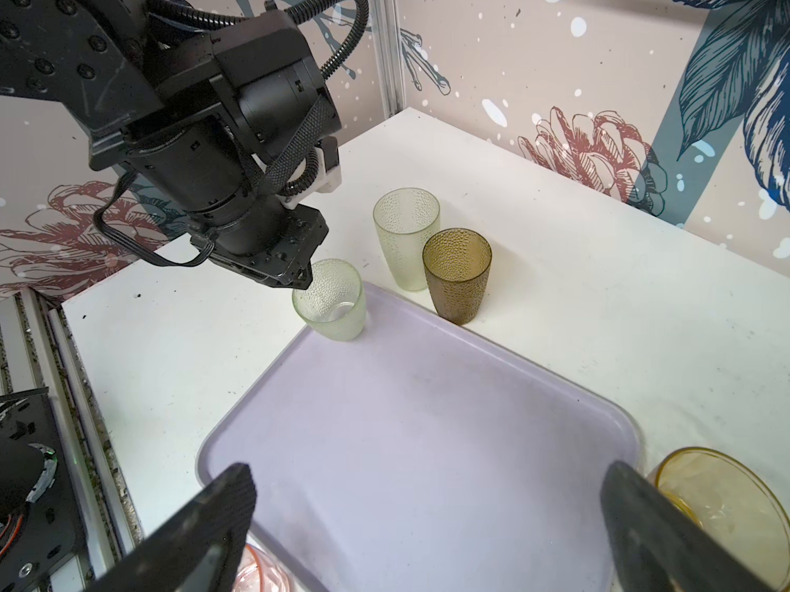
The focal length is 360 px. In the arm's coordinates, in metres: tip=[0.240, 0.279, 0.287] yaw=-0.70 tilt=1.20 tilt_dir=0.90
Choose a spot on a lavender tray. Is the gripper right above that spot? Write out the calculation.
Lavender tray: at (417, 430)
Where the gripper would land: (448, 572)
Gap right in the picture ≈ -0.027 m
Gap up in the picture ≈ 0.109 m
Picture right, in the arm's axes = (cos(yaw), sin(yaw)) = (cos(-0.70), sin(-0.70)) = (0.765, -0.644)
Picture up, in the arm's axes = (-sin(yaw), cos(yaw)) = (0.644, 0.765)
Move = gap right × picture right + gap up × picture up = -0.027 × (0.765, -0.644) + 0.109 × (0.644, 0.765) = (0.050, 0.101) m
Goal = tip + move = (0.240, 0.279) + (0.050, 0.101) = (0.290, 0.380) m
Length of the move = √(0.050² + 0.101²) = 0.113 m
Lined up (within 0.02 m)? 0.113 ≥ 0.02, so no
